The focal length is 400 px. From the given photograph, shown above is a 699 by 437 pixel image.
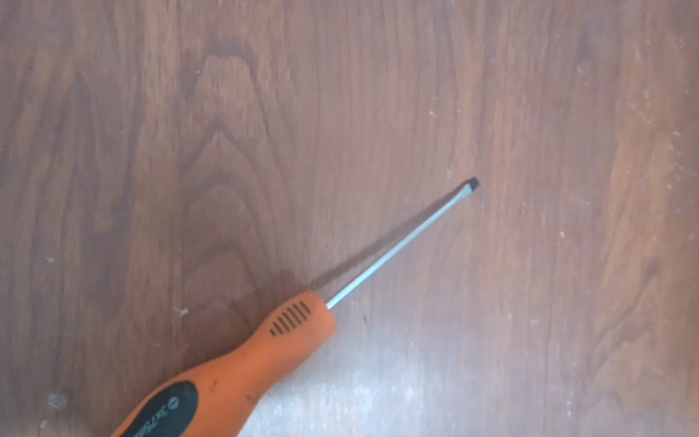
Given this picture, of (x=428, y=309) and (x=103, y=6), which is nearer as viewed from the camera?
(x=103, y=6)

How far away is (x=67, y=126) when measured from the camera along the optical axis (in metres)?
0.11

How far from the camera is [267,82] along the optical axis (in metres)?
0.13

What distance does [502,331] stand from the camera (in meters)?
0.17

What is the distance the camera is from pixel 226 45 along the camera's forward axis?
0.12 m

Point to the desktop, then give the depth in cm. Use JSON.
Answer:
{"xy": [352, 389], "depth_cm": 14.4}

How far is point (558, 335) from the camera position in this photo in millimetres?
176

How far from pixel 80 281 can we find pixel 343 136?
95mm

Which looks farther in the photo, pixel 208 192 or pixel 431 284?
pixel 431 284

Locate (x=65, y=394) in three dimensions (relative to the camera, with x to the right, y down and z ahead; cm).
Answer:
(-8.9, 5.1, 10.9)

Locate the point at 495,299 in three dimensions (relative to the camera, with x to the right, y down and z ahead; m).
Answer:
(0.056, 0.031, 0.165)

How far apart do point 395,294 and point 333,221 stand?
0.04 meters

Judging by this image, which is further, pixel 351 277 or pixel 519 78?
pixel 519 78

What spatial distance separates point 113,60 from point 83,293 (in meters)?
0.07

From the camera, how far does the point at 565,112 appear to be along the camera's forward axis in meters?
0.17

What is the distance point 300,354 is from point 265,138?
0.07 meters

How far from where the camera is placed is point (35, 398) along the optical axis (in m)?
0.11

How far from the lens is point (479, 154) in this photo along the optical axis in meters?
0.16
